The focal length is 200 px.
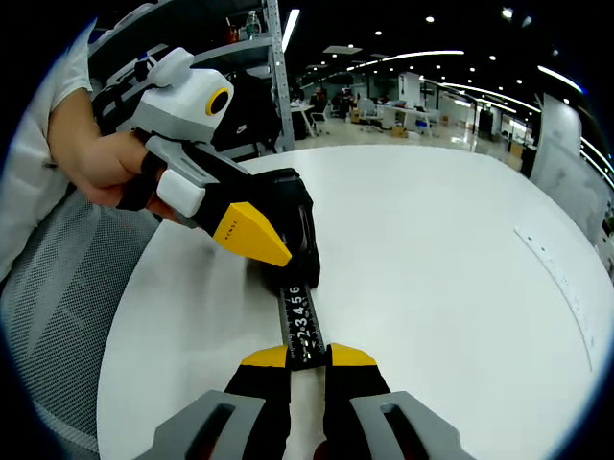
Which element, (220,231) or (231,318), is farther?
(231,318)

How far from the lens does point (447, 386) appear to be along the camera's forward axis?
0.09 meters

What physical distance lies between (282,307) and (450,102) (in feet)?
21.00

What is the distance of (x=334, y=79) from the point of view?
4446mm

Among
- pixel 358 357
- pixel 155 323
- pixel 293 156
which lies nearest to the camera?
pixel 358 357

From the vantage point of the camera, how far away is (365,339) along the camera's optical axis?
133 millimetres

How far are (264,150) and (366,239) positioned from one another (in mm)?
982

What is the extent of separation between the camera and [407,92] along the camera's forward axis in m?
3.92

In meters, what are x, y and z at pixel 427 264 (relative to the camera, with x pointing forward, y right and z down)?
(0.180, 0.118, 0.022)

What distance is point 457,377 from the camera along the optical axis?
0.09 m

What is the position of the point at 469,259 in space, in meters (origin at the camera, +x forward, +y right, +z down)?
(0.174, 0.177, 0.018)

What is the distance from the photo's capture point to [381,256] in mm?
198

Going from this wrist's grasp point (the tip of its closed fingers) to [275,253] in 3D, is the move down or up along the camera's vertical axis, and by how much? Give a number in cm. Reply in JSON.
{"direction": "up", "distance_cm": 5.4}

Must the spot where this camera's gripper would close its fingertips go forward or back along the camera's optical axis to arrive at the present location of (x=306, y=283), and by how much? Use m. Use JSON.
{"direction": "forward", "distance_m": 0.040}

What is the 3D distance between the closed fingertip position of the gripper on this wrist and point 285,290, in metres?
0.05

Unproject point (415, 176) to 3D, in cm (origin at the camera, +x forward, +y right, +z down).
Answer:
(34.8, 20.9, -13.0)

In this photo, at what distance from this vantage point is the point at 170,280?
197 mm

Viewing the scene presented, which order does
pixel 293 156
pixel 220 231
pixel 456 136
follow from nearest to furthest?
pixel 220 231, pixel 293 156, pixel 456 136

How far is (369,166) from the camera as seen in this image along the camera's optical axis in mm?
410

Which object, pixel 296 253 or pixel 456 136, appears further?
pixel 456 136

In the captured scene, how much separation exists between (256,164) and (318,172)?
0.665 feet

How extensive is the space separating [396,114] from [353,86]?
1818 mm

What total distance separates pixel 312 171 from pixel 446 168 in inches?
12.93

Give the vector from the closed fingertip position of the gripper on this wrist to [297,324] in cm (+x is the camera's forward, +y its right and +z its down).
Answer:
(0.0, -1.2, -0.8)

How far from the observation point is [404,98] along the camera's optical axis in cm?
405.0

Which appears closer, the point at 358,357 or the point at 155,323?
the point at 358,357

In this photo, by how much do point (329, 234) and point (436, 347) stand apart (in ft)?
0.55
